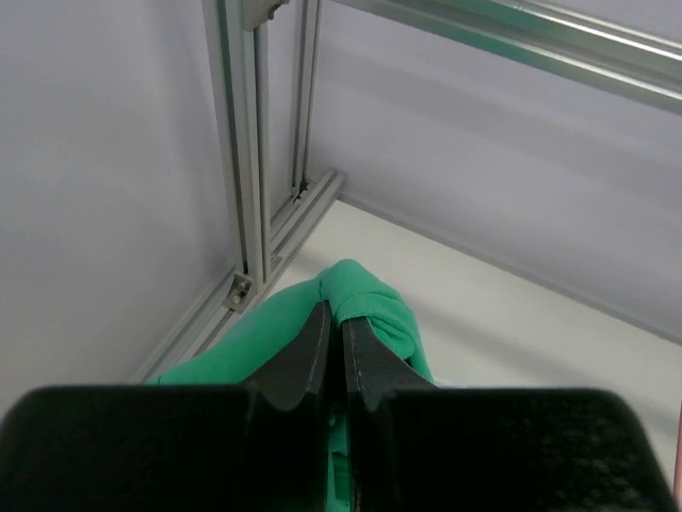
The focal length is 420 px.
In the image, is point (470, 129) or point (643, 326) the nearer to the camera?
point (470, 129)

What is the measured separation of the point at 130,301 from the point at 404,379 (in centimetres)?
50.2

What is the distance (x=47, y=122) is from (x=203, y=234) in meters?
0.302

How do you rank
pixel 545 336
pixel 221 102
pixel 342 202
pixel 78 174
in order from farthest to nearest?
pixel 342 202 → pixel 545 336 → pixel 221 102 → pixel 78 174

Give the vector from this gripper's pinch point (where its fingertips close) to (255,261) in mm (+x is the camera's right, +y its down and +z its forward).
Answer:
(-121, -18, 433)

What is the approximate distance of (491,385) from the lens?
644mm

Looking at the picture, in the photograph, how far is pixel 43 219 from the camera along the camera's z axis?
34.2 centimetres

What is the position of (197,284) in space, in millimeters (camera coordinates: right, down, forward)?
(-226, 33, 647)

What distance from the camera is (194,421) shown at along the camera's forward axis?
32 mm

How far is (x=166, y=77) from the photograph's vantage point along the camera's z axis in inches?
16.04

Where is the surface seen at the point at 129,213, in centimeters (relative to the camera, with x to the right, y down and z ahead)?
(-22.8, -5.2, 44.2)

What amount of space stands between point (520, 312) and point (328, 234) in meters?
0.372

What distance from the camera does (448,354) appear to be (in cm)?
66.6

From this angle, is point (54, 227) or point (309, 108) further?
point (309, 108)

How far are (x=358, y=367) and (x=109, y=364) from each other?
523 mm

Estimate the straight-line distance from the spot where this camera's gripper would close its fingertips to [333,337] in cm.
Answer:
3.0

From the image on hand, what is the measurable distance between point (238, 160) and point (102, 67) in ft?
0.485

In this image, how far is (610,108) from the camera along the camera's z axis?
546 millimetres

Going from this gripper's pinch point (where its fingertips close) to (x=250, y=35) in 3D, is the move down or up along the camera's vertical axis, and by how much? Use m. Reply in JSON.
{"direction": "up", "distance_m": 0.200}

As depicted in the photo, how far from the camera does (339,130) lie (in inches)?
29.92

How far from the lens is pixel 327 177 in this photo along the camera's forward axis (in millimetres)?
821

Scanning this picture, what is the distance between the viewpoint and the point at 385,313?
12.8 cm

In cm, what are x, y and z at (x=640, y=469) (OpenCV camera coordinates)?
(2.1, 1.5, 3.0)

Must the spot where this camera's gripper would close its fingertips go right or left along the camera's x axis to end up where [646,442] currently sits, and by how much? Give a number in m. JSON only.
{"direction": "right", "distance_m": 0.025}

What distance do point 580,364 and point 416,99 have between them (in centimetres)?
50.9

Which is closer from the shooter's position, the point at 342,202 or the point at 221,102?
the point at 221,102

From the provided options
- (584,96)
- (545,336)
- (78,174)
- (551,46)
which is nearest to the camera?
(551,46)
